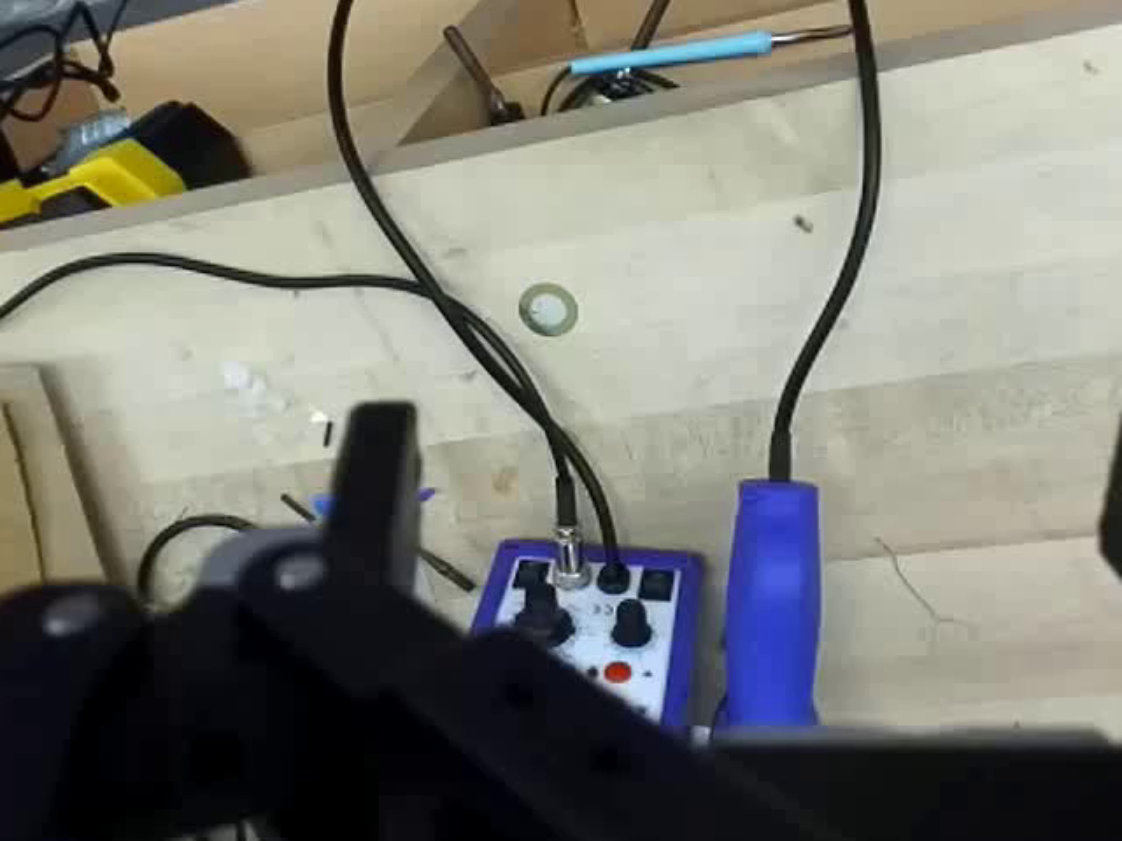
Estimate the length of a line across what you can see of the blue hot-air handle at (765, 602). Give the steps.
Real span ~ 3.7 cm
Edge pixels: (726, 601), (819, 604)
Span in the image = sqrt((819 - 726)**2 + (604 - 601)**2) = 93 px
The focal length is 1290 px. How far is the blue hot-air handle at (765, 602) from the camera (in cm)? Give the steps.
Distance = focal length * real span / span in the image = 1290 * 3.7 / 93 = 51.3 cm
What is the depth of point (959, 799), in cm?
9.1
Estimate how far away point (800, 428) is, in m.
0.574
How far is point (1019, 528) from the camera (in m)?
0.576
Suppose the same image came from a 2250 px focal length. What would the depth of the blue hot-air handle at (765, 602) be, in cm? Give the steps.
Distance = focal length * real span / span in the image = 2250 * 3.7 / 93 = 89.5 cm
